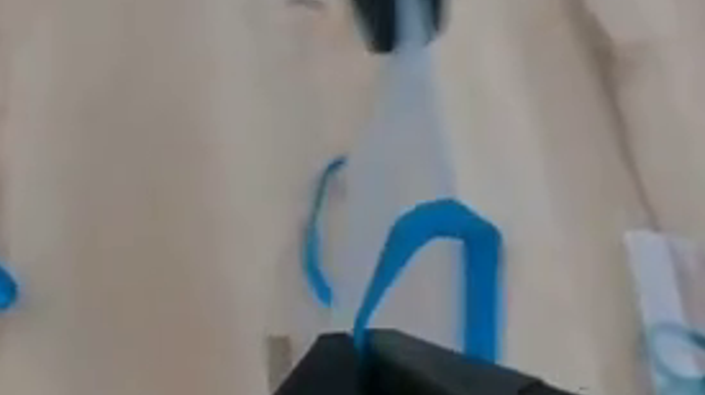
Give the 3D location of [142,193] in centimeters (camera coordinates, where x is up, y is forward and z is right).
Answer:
(0.1, 30.8, -8.0)

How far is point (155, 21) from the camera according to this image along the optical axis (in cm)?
34.6

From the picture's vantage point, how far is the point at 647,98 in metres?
0.405

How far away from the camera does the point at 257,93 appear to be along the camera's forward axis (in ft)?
1.127

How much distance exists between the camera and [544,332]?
33.2 centimetres

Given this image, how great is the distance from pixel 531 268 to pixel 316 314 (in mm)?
94

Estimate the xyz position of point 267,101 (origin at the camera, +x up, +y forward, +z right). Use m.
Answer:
(0.040, 0.344, -0.036)

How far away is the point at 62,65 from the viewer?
324 mm

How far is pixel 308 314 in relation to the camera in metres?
0.306

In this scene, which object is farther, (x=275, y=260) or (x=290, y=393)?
(x=275, y=260)

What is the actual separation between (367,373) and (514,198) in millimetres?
271

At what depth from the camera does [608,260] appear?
1.167 ft

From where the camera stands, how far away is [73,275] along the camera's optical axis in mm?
287

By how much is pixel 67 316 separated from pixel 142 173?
0.063m

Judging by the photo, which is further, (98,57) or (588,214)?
(588,214)

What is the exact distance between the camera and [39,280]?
11.12 inches

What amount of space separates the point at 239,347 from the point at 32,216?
8.9 cm

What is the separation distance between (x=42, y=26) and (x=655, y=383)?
0.925 feet

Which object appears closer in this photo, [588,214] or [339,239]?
[339,239]

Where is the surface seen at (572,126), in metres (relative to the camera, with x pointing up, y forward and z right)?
(0.031, 0.384, 0.097)

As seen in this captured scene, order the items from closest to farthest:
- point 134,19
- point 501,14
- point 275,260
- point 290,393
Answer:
point 290,393 → point 275,260 → point 134,19 → point 501,14

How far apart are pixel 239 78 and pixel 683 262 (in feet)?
0.667

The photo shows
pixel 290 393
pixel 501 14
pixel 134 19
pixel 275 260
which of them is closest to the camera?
pixel 290 393
